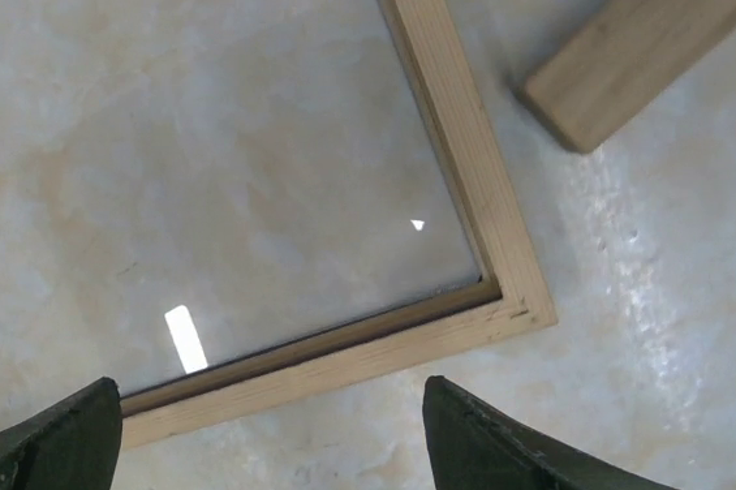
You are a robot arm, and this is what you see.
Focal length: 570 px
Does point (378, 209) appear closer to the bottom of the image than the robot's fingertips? No
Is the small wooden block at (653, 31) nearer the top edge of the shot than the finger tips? Yes
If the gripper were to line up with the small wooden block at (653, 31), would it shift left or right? Right
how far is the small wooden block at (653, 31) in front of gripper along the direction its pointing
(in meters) 0.081 meters
